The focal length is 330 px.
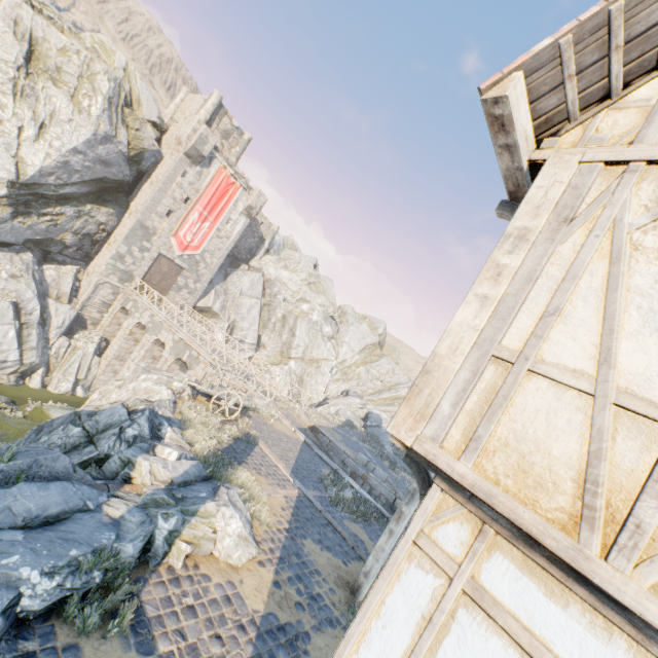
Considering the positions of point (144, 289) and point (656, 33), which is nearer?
point (656, 33)

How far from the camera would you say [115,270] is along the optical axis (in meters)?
26.7

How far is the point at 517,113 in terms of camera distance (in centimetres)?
294

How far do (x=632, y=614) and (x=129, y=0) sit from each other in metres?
118

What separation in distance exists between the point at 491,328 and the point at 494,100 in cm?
200

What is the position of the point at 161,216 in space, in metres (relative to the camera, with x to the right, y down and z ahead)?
(-14.03, -9.45, 27.62)

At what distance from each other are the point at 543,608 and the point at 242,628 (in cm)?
501

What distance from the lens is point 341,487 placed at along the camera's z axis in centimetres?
1302

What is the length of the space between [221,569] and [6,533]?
3.30m

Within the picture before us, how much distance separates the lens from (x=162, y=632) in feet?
14.4

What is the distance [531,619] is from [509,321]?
1.97 m

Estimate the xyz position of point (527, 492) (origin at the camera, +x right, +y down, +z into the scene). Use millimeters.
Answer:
(1304, 1075, 2156)

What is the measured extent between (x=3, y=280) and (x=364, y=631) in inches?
1121

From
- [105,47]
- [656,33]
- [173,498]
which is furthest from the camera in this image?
[105,47]

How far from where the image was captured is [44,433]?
28.7 feet

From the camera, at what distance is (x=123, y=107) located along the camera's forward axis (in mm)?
24078

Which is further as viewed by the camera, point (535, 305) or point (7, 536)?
point (7, 536)

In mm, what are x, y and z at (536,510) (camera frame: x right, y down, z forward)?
(1320, 1156, 2096)

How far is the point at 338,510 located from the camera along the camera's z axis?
11.2m

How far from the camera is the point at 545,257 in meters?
2.70

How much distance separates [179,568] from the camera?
17.8 ft

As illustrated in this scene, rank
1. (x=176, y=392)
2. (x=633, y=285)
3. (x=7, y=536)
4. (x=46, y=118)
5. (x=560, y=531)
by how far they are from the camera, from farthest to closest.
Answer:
(x=46, y=118) > (x=176, y=392) > (x=7, y=536) > (x=633, y=285) > (x=560, y=531)

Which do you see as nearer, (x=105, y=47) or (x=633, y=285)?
(x=633, y=285)
